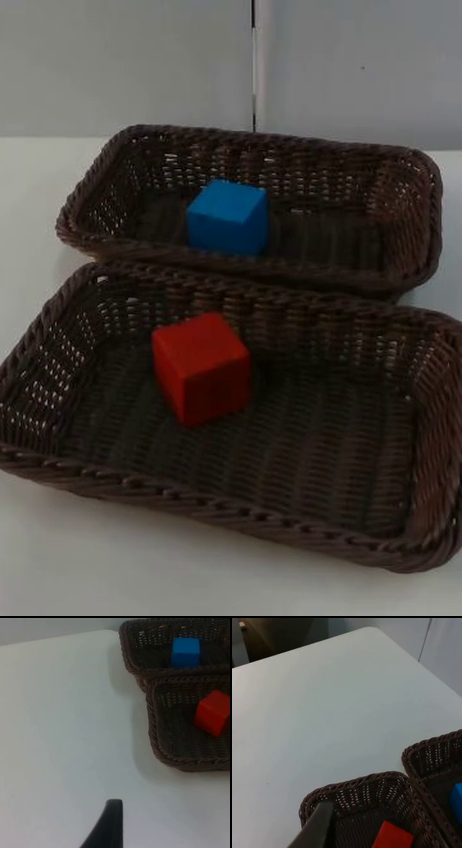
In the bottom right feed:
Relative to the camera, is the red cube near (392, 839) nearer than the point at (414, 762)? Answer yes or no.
yes
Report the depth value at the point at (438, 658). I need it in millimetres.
That's 732 millimetres.
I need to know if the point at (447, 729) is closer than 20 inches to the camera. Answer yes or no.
no
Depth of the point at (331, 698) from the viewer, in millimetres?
It's roughly 702 millimetres from the lens.
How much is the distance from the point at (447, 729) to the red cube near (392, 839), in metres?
Approximately 0.321 metres.
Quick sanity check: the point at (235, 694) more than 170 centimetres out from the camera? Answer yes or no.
no
